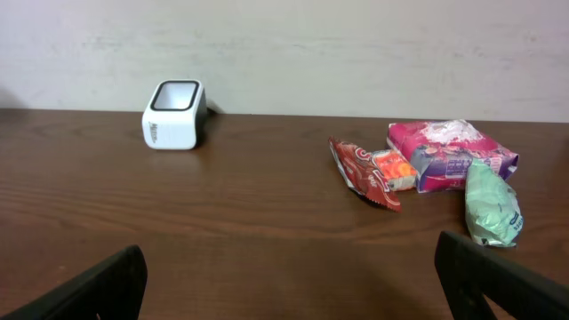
1. Teleop here, how wide is the pale green packet at pixel (x=494, y=220) so I can set the jaws in inches?
2.0 inches
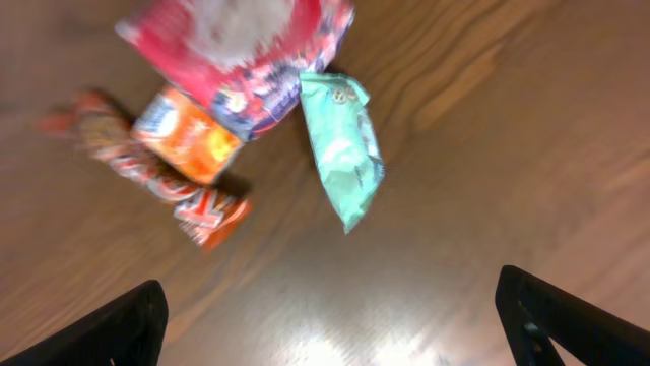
2. Teleop here, how wide is the orange-red snack packet at pixel (x=177, y=130) so I can set the jaws in inches?
2.1 inches
